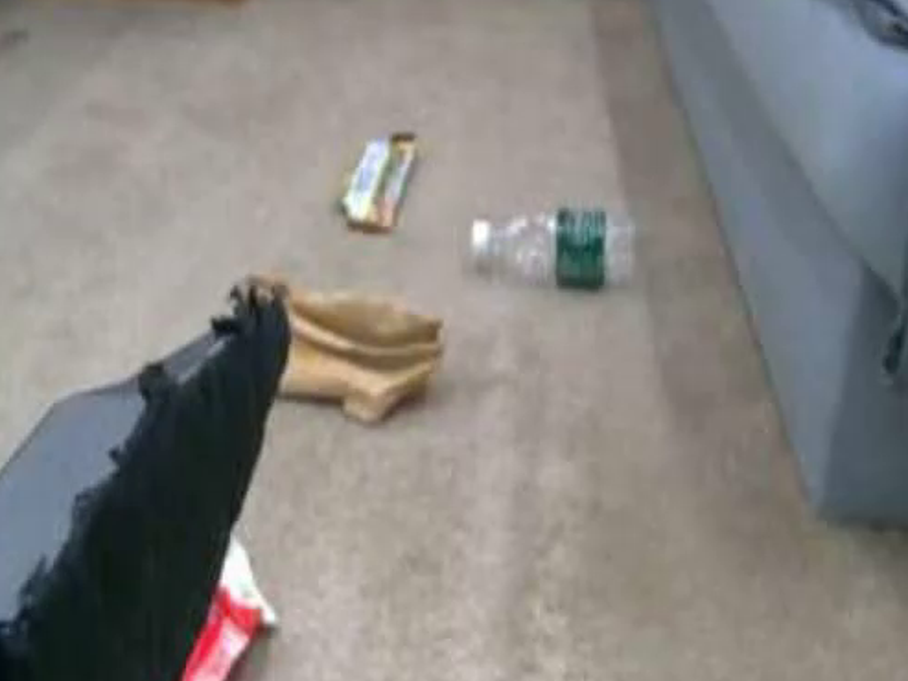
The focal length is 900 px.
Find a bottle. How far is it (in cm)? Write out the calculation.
Pixel: (575, 249)
Edge pixels: (470, 249), (632, 249)
Size in the image = 632 - 470 = 162 px
Physical size ≈ 17.7 cm
Distance = focal length * physical size / size in the image = 900 * 17.7 / 162 = 98.3 cm
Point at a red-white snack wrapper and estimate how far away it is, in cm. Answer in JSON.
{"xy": [244, 611], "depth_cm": 57.6}
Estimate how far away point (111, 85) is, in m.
1.31
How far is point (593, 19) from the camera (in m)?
1.79
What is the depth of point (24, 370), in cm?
79.7
